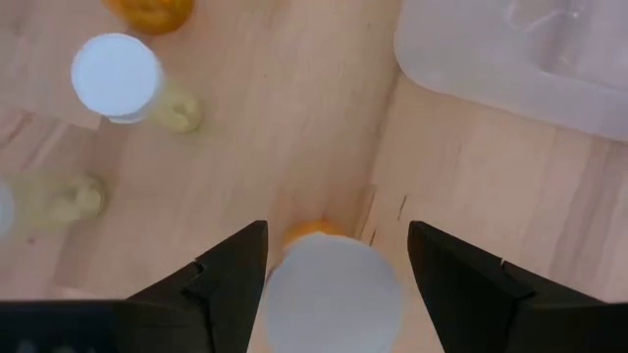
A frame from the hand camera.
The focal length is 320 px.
- In the camera image, which side of the bottle at [49, 200], right or left, is the one nearer the gripper?
= right
- Suppose another picture is butted against this photo's right edge. Is the white cap at [116, 67] nearer that shared border than the opposite edge?
= no
- If the gripper swept sideways toward the bottle at [49, 200], which of its sides, left or right, would the gripper reach first, as seen from the camera?
= right
